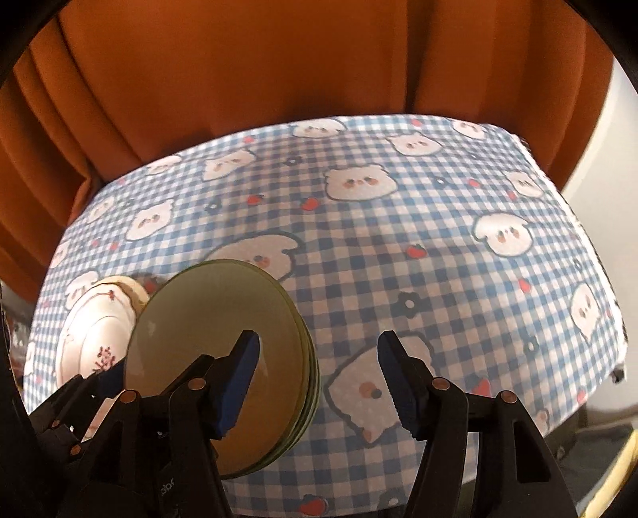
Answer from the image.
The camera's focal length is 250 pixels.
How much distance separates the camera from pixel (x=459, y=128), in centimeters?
approximately 38.7 centimeters
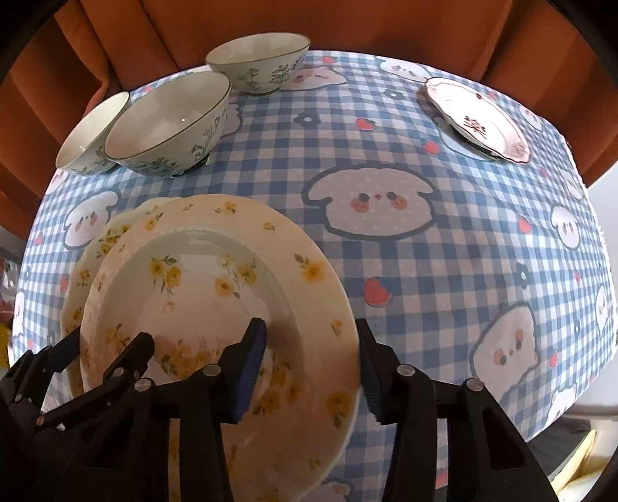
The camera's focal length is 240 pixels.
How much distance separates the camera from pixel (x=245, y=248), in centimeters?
approximately 12.1 centimeters
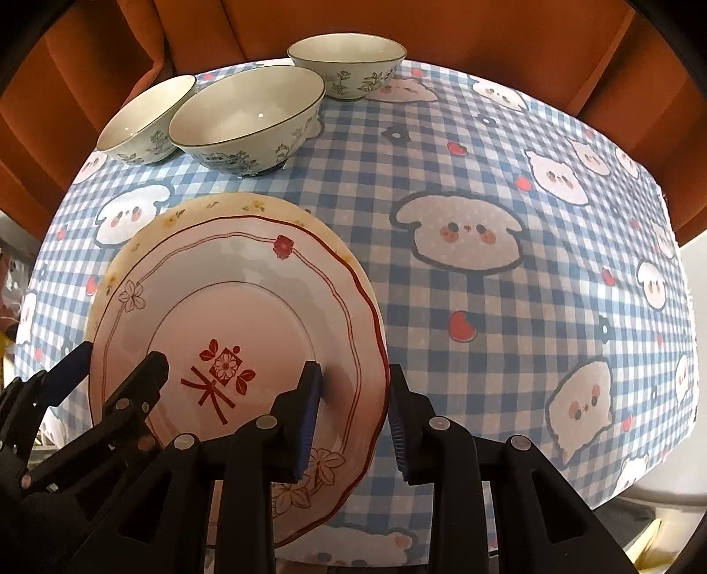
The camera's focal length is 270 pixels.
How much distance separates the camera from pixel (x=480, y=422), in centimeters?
approximately 15.6 centimeters
